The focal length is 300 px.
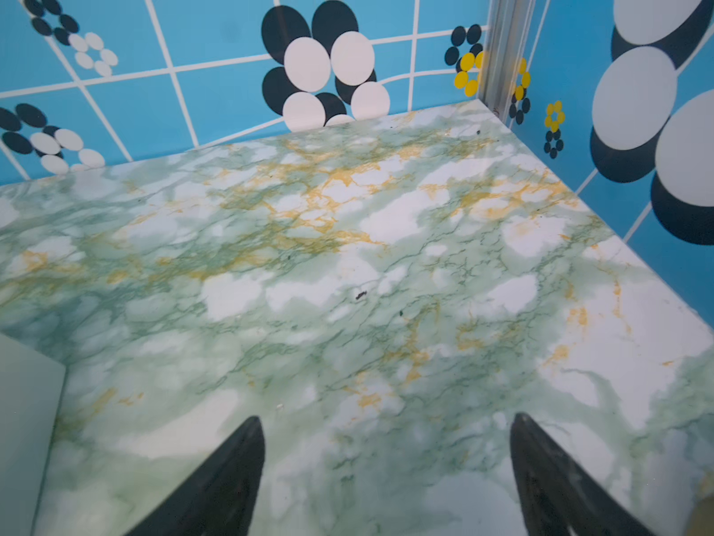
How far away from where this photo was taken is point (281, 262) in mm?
249

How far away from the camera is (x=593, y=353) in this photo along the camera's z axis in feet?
0.564

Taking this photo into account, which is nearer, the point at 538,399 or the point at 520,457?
the point at 520,457

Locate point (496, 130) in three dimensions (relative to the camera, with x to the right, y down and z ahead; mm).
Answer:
(163, -150, 331)

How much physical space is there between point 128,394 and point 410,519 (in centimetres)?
17.9

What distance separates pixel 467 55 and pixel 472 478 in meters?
0.445

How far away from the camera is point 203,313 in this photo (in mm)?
230

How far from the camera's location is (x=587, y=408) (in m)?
0.155

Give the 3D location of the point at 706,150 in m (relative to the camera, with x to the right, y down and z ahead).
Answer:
(0.258, -0.081, 0.193)

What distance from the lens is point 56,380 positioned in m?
0.206

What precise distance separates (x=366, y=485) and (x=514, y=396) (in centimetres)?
9.2

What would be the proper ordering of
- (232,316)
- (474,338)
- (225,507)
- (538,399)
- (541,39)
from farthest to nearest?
1. (541,39)
2. (232,316)
3. (474,338)
4. (538,399)
5. (225,507)

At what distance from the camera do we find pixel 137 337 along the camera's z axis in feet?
0.737

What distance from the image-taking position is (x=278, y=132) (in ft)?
1.364

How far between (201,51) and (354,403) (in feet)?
1.263

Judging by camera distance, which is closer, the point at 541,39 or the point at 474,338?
the point at 474,338

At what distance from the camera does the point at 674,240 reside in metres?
0.226

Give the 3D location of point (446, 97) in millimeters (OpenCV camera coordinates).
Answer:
(129, -230, 414)

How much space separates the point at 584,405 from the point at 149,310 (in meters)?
0.293

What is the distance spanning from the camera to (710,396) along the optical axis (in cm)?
14.8

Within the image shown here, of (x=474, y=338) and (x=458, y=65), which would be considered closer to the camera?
(x=474, y=338)

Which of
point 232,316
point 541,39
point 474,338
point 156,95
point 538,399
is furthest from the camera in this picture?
point 156,95

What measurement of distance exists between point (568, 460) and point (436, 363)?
0.118 m
